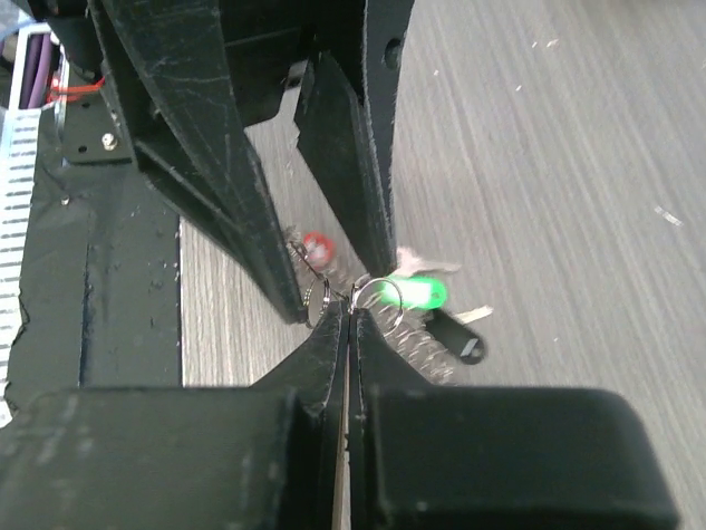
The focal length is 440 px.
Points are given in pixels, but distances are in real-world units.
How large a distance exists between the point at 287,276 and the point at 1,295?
0.255 metres

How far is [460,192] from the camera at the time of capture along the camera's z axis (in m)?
0.334

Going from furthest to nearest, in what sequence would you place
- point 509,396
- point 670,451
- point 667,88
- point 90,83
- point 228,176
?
1. point 667,88
2. point 90,83
3. point 670,451
4. point 228,176
5. point 509,396

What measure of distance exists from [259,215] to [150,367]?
197mm

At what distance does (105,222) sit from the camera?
0.307 metres

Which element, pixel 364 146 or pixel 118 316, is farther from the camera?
pixel 118 316

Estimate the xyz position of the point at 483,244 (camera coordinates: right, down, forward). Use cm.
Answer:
(9.6, -1.5, 32.0)

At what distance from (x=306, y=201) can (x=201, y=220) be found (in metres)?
0.169

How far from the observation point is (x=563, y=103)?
37.0cm

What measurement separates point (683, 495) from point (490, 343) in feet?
0.482

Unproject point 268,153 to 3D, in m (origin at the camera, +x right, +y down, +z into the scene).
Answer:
(-0.065, -0.086, 0.336)

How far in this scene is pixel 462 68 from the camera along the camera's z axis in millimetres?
376

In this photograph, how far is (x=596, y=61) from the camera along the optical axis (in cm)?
38.8

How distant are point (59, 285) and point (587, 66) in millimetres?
458

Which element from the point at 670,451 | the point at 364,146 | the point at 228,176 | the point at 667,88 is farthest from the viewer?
the point at 667,88

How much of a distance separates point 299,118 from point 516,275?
209mm

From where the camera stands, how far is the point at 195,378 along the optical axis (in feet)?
0.907

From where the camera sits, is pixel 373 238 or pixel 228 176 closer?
pixel 228 176

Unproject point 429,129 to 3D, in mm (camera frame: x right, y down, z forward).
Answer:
(62, -109, 352)

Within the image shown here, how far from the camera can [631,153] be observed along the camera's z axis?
0.356 metres

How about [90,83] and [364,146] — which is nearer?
[364,146]

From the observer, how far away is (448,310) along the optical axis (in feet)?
0.987

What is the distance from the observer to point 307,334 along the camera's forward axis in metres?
0.290
